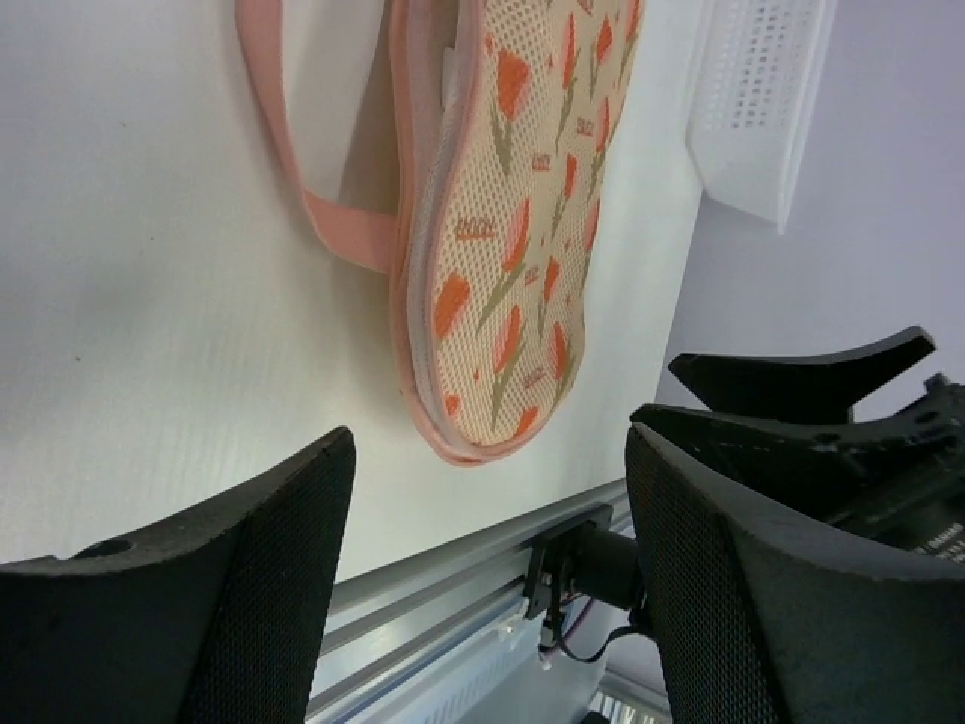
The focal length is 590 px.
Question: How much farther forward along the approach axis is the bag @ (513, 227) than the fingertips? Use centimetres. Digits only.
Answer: 10.2

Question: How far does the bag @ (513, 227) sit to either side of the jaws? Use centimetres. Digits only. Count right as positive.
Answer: 1.0

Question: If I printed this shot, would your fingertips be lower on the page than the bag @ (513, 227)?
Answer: yes

